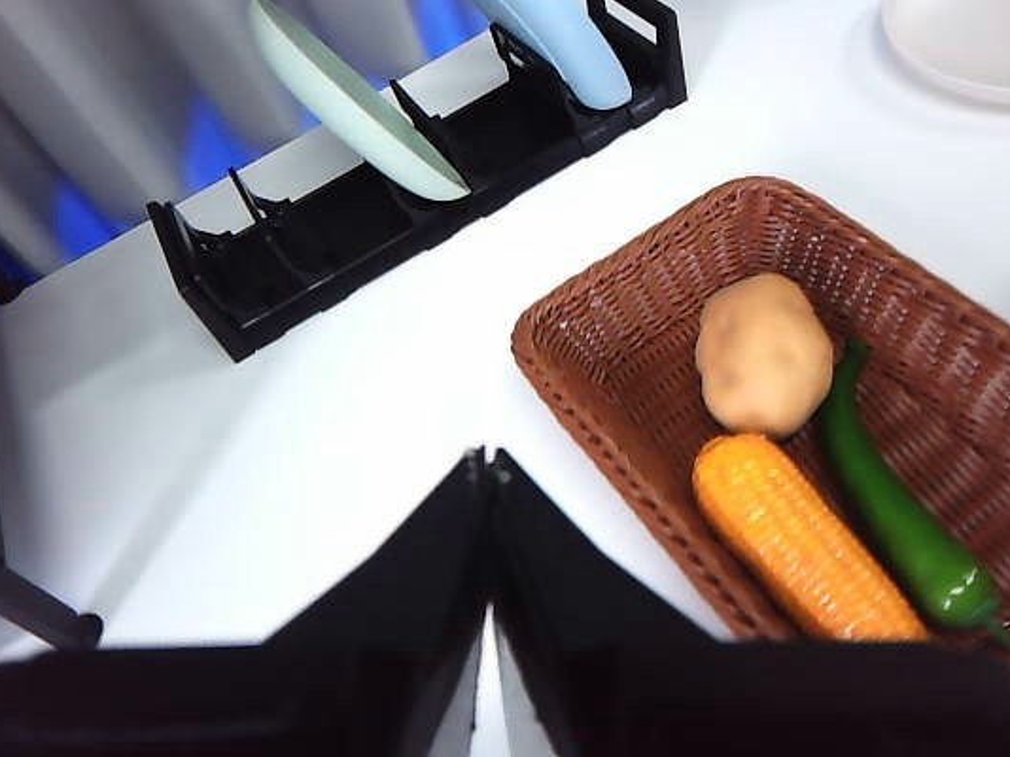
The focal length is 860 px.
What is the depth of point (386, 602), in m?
0.085
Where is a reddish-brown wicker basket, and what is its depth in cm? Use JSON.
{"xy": [984, 398], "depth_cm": 42.3}
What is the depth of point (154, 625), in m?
0.510
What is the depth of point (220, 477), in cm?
57.0
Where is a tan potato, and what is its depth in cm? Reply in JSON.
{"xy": [765, 352], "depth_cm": 42.7}
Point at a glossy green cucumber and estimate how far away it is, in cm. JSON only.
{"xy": [897, 511], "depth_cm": 39.0}
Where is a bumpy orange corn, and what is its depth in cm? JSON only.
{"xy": [802, 538], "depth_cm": 37.8}
